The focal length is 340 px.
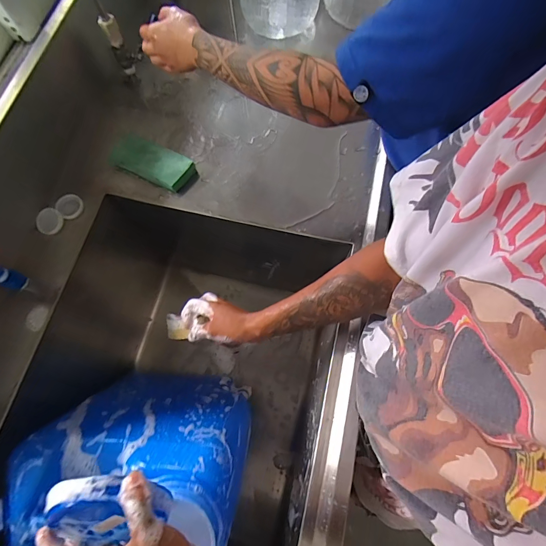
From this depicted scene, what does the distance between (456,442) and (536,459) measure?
0.203ft

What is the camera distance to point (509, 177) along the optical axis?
0.637ft

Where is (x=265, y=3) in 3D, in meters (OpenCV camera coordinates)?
(-0.015, -0.527, 0.657)

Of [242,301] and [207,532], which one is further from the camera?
[242,301]

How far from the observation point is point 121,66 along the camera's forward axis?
25.82 inches

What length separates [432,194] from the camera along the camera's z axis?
0.31m

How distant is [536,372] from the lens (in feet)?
0.60

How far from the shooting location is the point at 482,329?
0.21 m

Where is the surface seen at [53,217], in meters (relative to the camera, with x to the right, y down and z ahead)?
(-0.387, -0.097, 0.594)

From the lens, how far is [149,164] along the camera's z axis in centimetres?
60.7

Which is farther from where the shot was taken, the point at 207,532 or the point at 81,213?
the point at 81,213

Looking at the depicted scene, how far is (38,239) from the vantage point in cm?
58.0

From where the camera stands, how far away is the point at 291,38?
72.7cm

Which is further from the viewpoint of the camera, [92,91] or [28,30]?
[92,91]

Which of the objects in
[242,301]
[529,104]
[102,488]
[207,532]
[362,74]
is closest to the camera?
[529,104]

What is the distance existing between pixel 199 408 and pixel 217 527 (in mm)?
200

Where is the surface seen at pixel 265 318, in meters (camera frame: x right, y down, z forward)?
(-0.011, 0.066, 0.483)

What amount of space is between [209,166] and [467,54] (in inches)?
17.39

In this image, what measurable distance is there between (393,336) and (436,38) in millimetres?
289

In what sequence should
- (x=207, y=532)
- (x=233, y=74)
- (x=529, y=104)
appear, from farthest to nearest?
(x=233, y=74) > (x=207, y=532) > (x=529, y=104)

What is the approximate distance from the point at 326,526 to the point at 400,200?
1.779ft

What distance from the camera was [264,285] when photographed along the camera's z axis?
0.95 m

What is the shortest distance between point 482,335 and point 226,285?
0.80m
